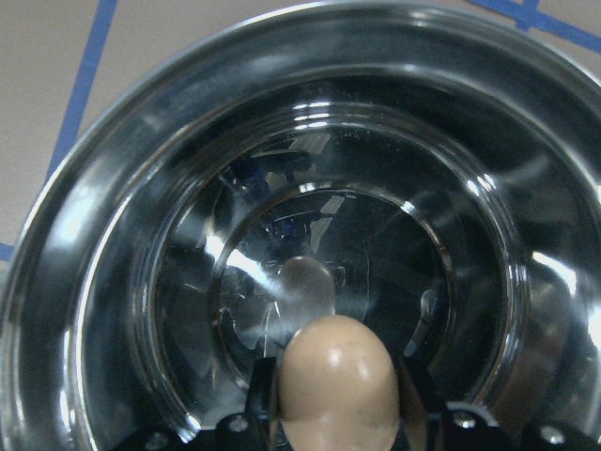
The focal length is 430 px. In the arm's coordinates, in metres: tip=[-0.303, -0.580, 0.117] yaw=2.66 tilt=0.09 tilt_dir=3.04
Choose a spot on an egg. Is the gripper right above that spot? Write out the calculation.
Egg: at (336, 378)
Where the gripper would land: (336, 383)
Offset right in the image ≈ -0.003 m
Offset up in the image ≈ 0.010 m
Image right, in the arm's axes = (cos(yaw), sin(yaw)) = (cos(2.66), sin(2.66)) = (-0.886, 0.463)
Image up, in the arm's axes = (-sin(yaw), cos(yaw)) = (-0.463, -0.886)
Move = offset right · image right + offset up · image up = -0.003 · (-0.886, 0.463) + 0.010 · (-0.463, -0.886) = (-0.002, -0.010) m
Goal = tip + move = (-0.303, -0.580) + (-0.002, -0.010) = (-0.305, -0.590) m
Length of the move = √((-0.002)² + (-0.010)²) = 0.010 m
Lined up (within 0.02 m)? 0.010 < 0.02, so yes
